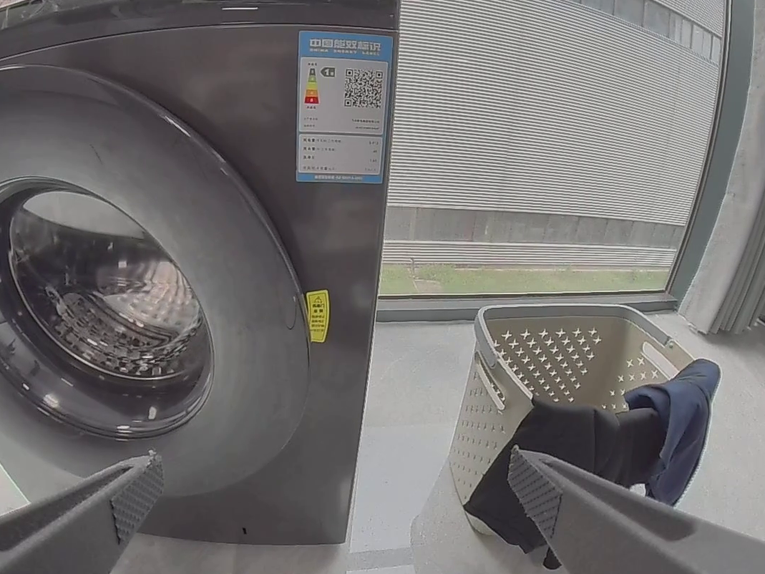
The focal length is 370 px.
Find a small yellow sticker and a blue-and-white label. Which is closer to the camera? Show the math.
Small yellow sticker: pixel (317, 302), depth ~ 32.7 cm
Blue-and-white label: pixel (346, 69), depth ~ 24.3 cm
Compare the depths: 24.3 < 32.7
Answer: blue-and-white label
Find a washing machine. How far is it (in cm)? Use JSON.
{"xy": [126, 107], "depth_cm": 21.3}
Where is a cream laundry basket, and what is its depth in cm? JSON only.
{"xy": [560, 351], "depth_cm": 65.6}
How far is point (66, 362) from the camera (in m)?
0.434
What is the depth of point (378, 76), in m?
0.247
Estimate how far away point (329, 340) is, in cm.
34.6
